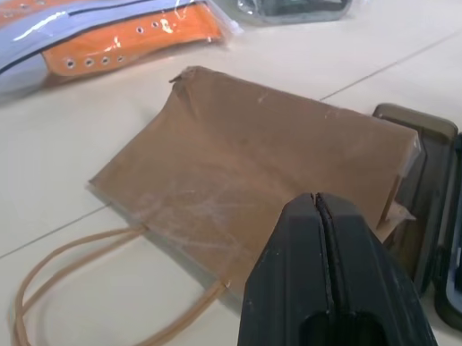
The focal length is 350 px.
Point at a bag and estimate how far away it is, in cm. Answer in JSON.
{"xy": [264, 167], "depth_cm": 23.1}
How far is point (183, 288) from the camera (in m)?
0.20
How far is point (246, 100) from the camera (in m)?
0.25
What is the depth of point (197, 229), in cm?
22.4
